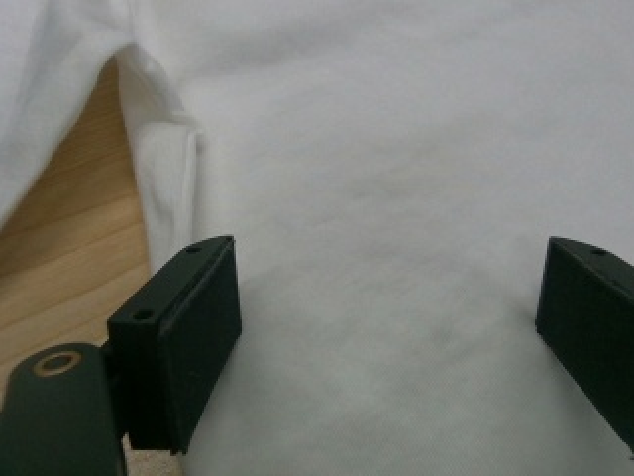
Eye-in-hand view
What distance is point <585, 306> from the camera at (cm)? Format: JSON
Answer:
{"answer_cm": 7.1}
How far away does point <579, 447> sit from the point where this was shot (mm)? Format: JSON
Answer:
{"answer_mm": 78}
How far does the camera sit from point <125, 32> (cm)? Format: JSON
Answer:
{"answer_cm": 15.7}
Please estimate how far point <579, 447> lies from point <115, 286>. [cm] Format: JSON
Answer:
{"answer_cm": 11.0}
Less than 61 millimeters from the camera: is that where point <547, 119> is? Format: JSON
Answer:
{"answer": false}
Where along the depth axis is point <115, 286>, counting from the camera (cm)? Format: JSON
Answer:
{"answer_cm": 11.2}
